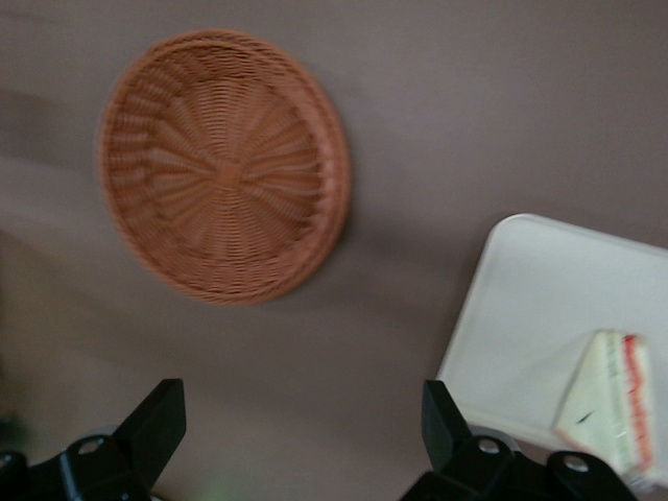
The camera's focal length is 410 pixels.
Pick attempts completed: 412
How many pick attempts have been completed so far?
412 pick attempts
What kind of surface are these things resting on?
A plain greyish-brown surface
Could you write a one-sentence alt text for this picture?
A wicker basket and a white tray holding a wedge-shaped sandwich, seen from above with black gripper fingers at the bottom edge.
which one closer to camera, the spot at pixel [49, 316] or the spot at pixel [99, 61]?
the spot at pixel [99, 61]
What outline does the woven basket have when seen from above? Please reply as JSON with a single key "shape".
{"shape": "round"}
